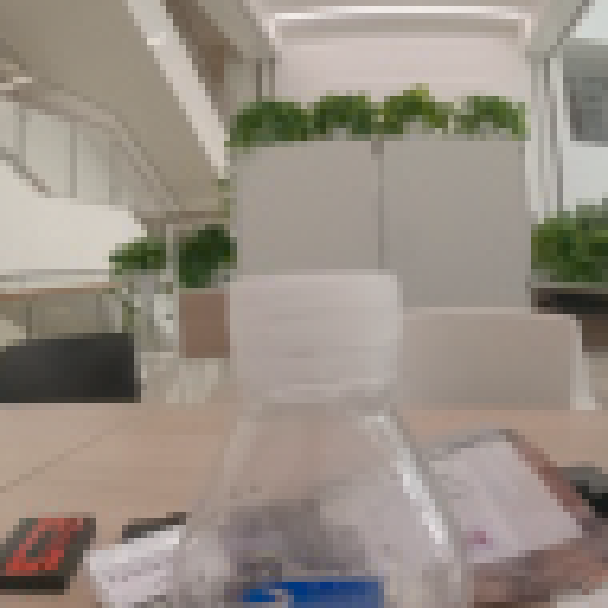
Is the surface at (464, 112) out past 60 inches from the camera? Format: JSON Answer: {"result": true}
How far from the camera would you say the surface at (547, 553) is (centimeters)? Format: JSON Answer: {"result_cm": 33.8}
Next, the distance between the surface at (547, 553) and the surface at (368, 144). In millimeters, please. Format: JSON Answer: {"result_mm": 2720}
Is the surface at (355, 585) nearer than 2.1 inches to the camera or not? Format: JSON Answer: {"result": false}
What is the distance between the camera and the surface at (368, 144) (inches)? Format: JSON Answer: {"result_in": 112.3}
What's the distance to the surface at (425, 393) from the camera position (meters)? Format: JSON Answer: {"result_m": 0.980}
